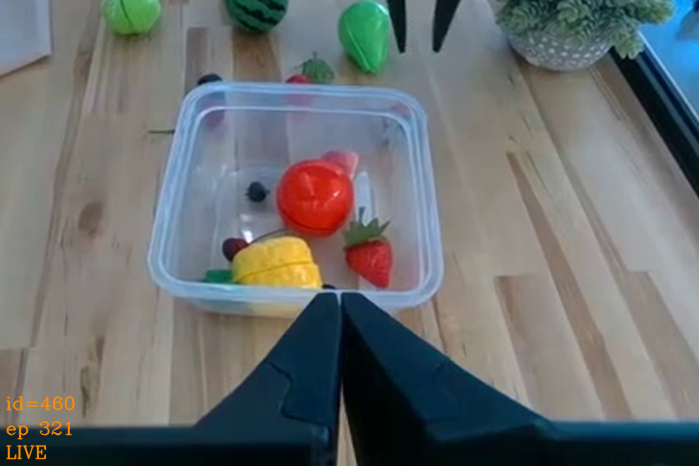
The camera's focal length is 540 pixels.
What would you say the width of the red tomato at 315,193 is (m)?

0.053 meters

